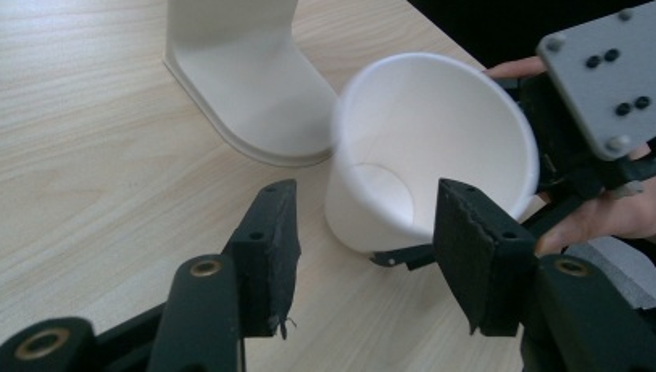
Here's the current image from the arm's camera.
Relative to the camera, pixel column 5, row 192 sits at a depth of 6.6 inches.
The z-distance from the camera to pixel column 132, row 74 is 9.1 inches.
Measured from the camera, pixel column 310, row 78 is 11.0 inches away.
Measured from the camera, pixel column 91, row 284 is 6.3 inches away.
